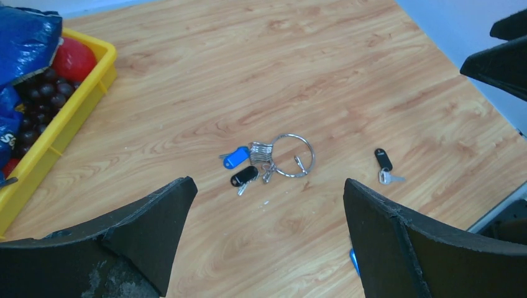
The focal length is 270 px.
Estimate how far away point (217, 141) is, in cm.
46.2
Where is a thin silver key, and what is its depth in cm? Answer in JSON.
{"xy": [386, 178], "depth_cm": 48.5}
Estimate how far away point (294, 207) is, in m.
0.438
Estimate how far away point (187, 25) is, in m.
0.558
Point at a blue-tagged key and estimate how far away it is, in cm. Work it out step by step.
Pixel: (233, 158)
Opposite edges: (224, 163), (249, 152)
Apparent size = √((249 - 224)² + (163 - 152)²) = 27 px
Actual size ≈ 4.6 cm
Distance = focal length · actual size / apparent size = 270 · 4.6 / 27 = 46.0 cm
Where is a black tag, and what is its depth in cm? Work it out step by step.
Pixel: (381, 155)
Opposite edges: (377, 148), (388, 170)
Apparent size = √((388 - 377)² + (170 - 148)²) = 25 px
Actual size ≈ 4.6 cm
Distance = focal length · actual size / apparent size = 270 · 4.6 / 25 = 49.7 cm
